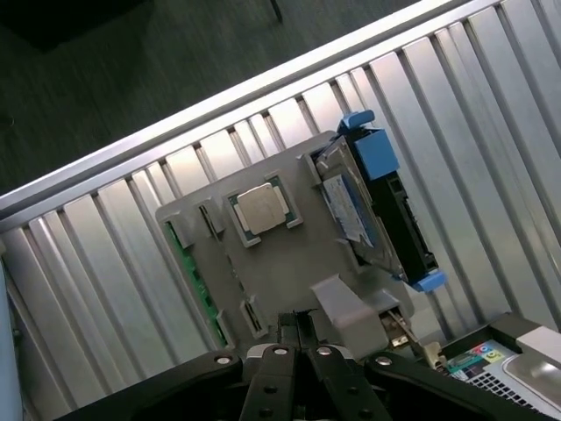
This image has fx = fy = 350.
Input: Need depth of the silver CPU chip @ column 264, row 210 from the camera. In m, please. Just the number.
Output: 0.345
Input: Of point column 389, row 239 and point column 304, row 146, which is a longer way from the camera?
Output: point column 304, row 146
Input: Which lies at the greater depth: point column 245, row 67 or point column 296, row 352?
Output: point column 245, row 67
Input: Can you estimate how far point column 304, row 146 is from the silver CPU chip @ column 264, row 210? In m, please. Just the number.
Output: 0.080
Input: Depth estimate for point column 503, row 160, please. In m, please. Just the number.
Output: 0.374
